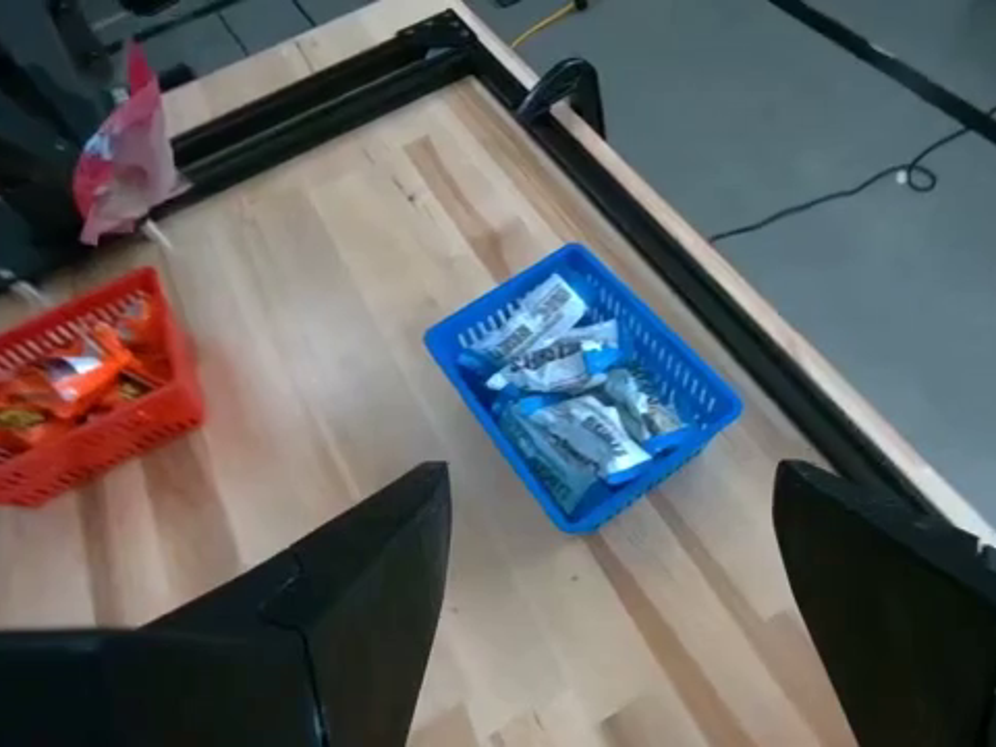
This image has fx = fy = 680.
### When adding a border on one side to centre the blue basket near (692, 386), which side gets the border, right or left? Format: JSON
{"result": "right"}

### If the wrist turned the camera toward the blue basket near (692, 386), would it be turning left or right? Format: JSON
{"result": "right"}

